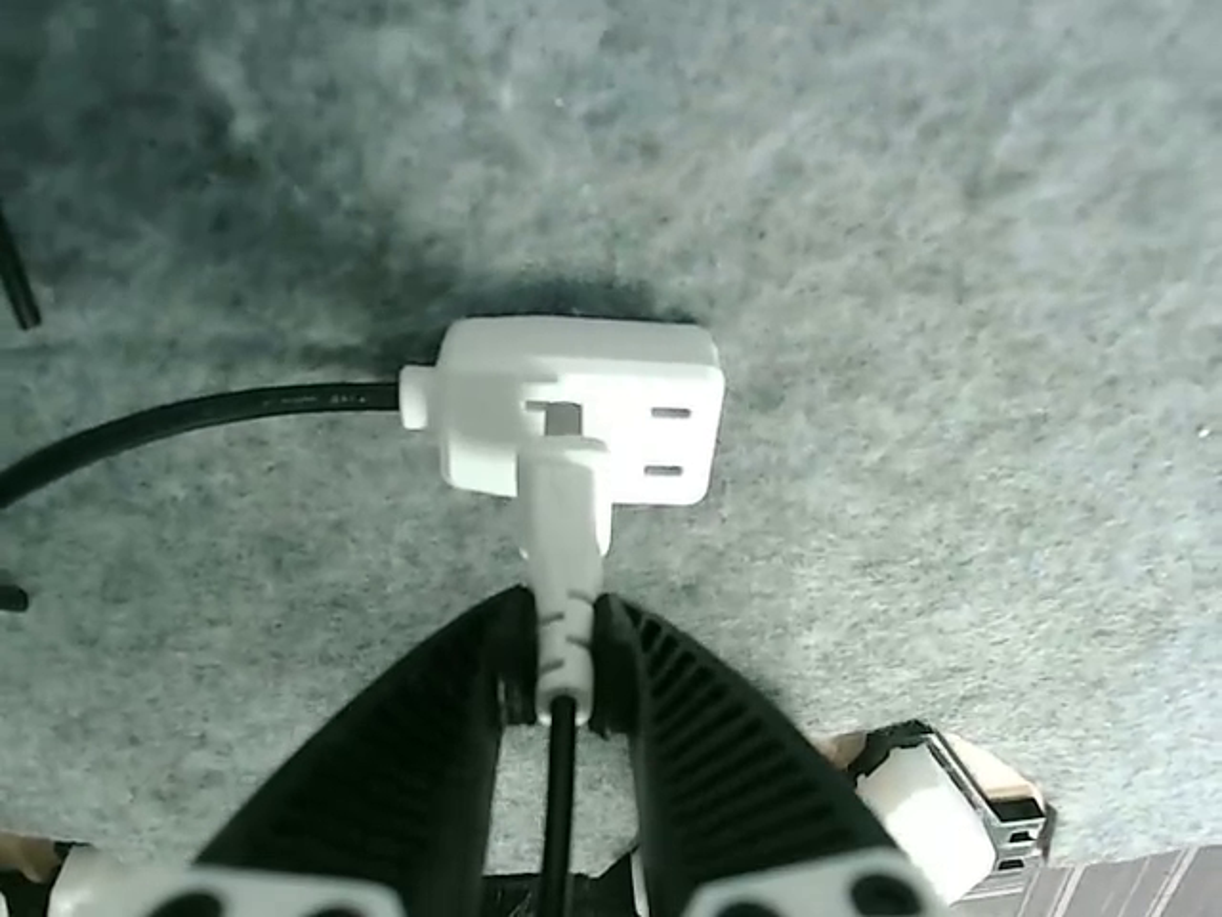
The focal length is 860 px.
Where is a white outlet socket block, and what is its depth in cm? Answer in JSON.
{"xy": [646, 383], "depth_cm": 14.6}
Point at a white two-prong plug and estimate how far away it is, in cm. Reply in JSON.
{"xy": [575, 419], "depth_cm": 14.7}
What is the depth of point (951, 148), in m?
0.144
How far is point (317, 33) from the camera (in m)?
0.126
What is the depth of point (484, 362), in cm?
14.6
